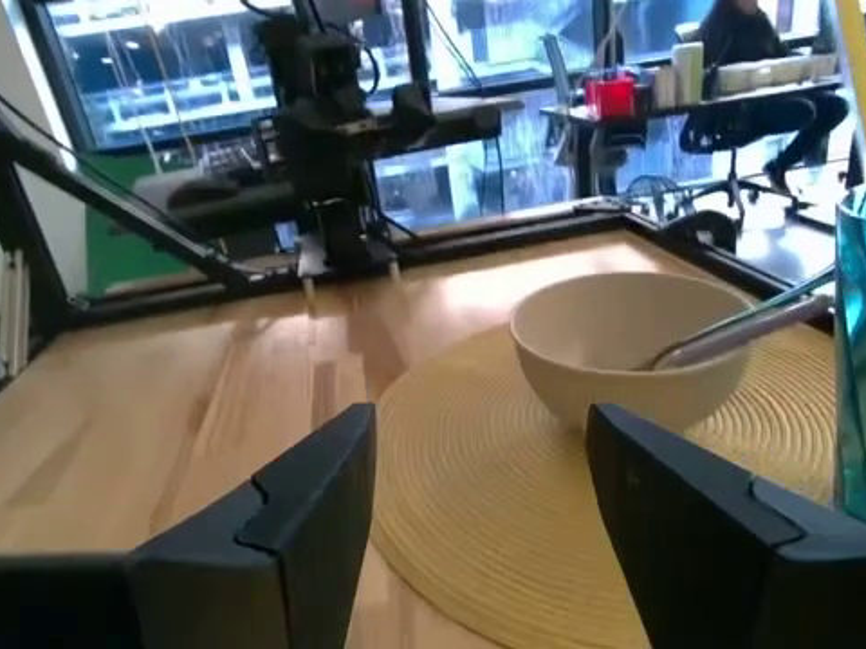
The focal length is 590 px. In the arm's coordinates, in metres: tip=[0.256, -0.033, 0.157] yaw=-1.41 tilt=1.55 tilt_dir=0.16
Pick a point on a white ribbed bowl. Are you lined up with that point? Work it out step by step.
White ribbed bowl: pixel (628, 347)
Spot straight below the gripper: below the image
Error right in the image ≈ 0.114 m
Error up in the image ≈ 0.297 m
Image right, in the arm's axes = (cos(yaw), sin(yaw)) = (cos(-1.41), sin(-1.41)) = (0.160, -0.987)
Image up, in the arm's axes = (-sin(yaw), cos(yaw)) = (0.987, 0.160)
Move = error right · image right + error up · image up = 0.114 · (0.160, -0.987) + 0.297 · (0.987, 0.160) = (0.311, -0.065) m
Target = tip + move = (0.256, -0.033) + (0.311, -0.065) = (0.567, -0.098) m
Length of the move = √(0.311² + (-0.065)²) = 0.318 m
Lined up (within 0.02 m)? 0.318 ≥ 0.02, so no
